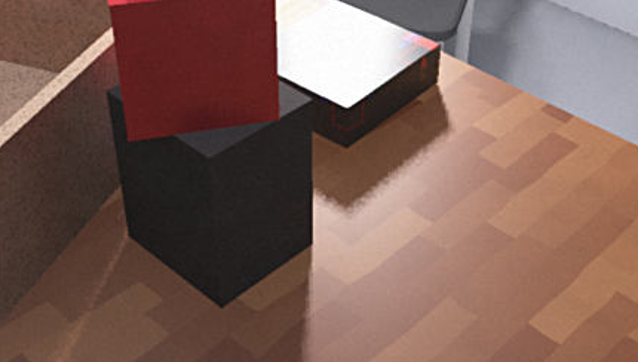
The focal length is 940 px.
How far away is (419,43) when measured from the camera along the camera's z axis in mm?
527

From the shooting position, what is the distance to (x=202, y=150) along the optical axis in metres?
0.361

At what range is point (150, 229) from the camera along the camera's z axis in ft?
1.388

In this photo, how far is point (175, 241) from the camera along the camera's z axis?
1.346 feet

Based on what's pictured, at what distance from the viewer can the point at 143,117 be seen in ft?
1.181

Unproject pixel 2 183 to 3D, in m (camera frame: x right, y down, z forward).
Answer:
(-0.123, 0.001, 0.376)

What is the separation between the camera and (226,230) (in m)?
0.386

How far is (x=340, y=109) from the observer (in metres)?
0.481

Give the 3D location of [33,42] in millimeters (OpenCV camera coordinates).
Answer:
(-159, -78, 532)

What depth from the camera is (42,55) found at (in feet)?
1.757

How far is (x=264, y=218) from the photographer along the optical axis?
402 mm
